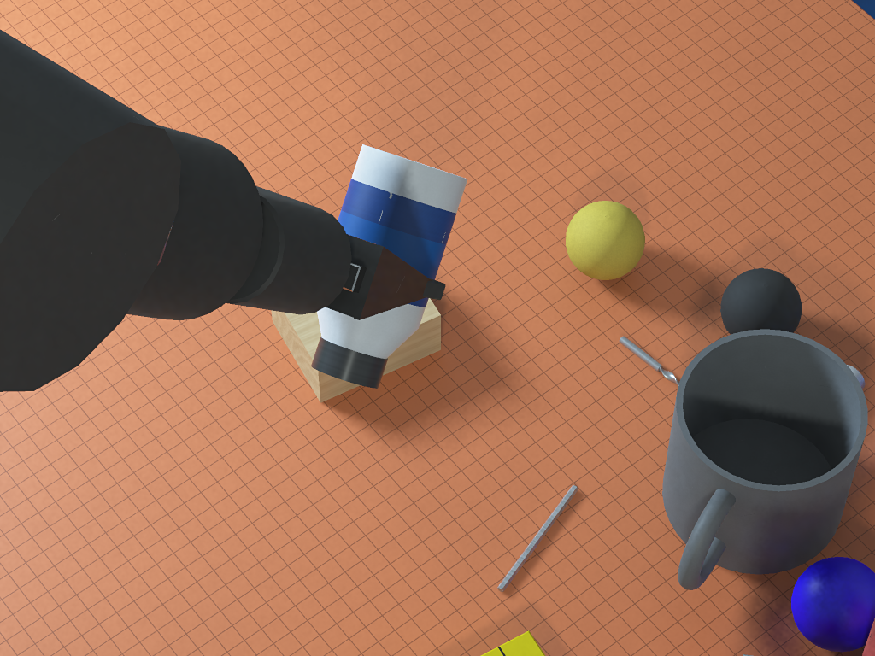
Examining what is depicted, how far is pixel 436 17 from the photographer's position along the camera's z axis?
127.0 cm

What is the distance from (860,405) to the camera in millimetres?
1038

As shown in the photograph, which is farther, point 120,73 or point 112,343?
point 120,73

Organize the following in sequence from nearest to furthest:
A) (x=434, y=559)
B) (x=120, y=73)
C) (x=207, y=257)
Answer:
(x=207, y=257) → (x=434, y=559) → (x=120, y=73)

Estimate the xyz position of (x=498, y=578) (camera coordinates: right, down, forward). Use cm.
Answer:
(2.8, 11.7, 107.5)

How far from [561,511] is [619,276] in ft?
0.436

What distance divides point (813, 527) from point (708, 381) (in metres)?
0.084

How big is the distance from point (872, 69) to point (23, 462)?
1.638 feet

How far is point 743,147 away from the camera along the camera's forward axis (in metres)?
1.219

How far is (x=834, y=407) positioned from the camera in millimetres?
1074

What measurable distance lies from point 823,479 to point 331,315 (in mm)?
233

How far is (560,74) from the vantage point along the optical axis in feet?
4.091

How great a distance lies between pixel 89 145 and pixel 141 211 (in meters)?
0.049

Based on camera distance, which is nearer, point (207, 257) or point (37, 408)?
point (207, 257)

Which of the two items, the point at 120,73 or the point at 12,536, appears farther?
the point at 120,73

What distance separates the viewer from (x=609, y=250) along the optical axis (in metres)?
1.141

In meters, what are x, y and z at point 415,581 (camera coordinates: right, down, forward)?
(-0.010, 0.118, 1.075)

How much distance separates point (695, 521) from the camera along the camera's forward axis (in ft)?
3.486

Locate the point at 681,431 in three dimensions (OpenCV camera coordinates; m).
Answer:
(0.109, 0.046, 1.031)

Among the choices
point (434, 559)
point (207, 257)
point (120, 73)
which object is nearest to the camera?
point (207, 257)

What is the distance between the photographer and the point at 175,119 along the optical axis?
48.42 inches

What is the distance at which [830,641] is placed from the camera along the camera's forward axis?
103.0 cm

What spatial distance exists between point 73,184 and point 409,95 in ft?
1.962
